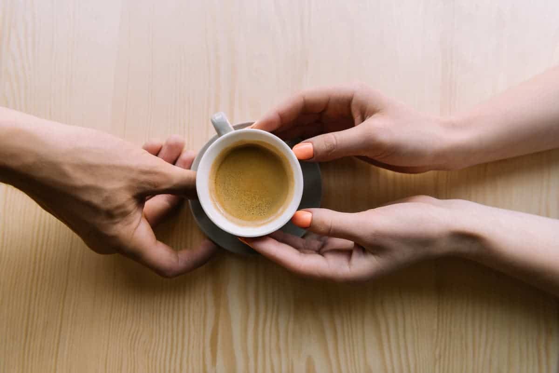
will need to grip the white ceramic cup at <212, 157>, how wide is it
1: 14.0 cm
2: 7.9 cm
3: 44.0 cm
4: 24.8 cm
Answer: 2
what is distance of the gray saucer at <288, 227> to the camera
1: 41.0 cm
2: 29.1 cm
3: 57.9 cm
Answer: 1
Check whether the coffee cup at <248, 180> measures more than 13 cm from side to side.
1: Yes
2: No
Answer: 2
